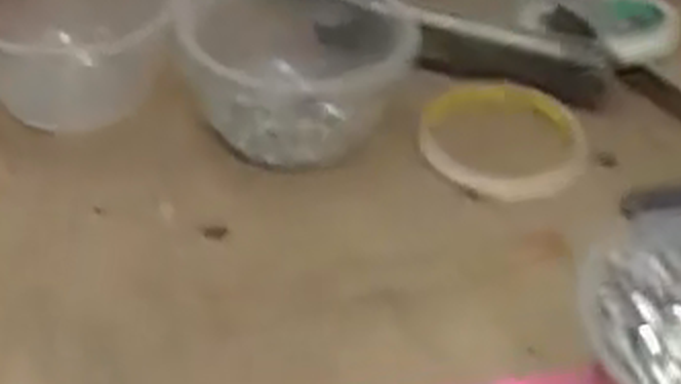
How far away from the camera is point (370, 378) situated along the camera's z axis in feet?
1.597

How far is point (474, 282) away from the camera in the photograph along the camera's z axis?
53.3cm

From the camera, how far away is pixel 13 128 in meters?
0.594

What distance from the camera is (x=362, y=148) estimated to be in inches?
23.54

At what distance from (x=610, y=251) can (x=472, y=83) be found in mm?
206

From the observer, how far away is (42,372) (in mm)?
474

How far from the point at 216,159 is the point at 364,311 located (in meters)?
0.120

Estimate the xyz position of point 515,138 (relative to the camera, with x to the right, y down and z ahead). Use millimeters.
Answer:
(89, -27, 622)

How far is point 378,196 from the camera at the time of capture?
569 millimetres

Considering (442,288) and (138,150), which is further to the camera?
(138,150)

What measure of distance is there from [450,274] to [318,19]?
19.9 centimetres

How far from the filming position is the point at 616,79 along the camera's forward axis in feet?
2.131

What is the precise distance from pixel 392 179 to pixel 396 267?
0.207 ft

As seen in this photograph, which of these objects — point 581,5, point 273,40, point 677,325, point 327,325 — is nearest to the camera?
point 677,325

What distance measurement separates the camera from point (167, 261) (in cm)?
53.4

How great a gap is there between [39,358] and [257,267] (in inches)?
4.11

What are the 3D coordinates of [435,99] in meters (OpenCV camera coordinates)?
(0.049, -0.048, 0.627)

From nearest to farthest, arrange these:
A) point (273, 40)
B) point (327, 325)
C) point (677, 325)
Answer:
1. point (677, 325)
2. point (327, 325)
3. point (273, 40)

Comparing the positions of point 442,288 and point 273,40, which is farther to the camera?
point 273,40

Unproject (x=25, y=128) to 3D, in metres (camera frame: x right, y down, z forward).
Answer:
(-0.161, -0.033, 0.597)

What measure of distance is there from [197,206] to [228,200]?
0.015 meters

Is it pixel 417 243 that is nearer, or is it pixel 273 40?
pixel 417 243

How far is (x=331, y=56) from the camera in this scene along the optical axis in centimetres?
62.4
